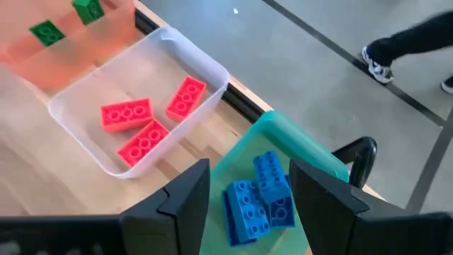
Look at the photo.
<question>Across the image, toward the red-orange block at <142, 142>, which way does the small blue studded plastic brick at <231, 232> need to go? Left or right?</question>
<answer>left</answer>
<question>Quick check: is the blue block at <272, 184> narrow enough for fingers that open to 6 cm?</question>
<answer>yep</answer>
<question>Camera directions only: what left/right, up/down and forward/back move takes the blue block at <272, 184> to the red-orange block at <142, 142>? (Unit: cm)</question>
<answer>16.2 cm left, 4.6 cm up, 3.2 cm forward</answer>
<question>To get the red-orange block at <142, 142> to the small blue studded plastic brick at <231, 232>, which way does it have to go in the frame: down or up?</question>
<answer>down</answer>
